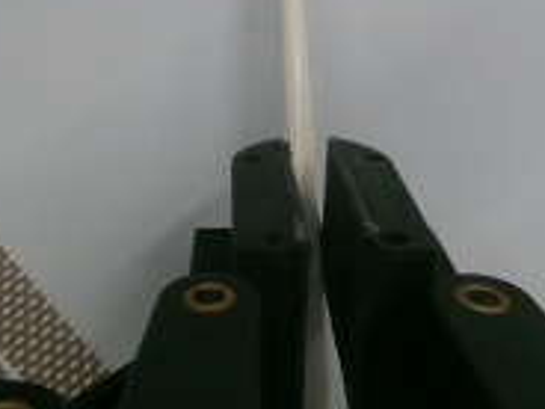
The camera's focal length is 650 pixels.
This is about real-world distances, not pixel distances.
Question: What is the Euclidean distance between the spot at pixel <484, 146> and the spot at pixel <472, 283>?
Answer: 7.5 cm

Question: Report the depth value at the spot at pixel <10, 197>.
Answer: 12.8 cm

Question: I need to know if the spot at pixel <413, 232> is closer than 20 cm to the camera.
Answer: yep

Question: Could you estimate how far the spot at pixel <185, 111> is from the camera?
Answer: 14.1 cm

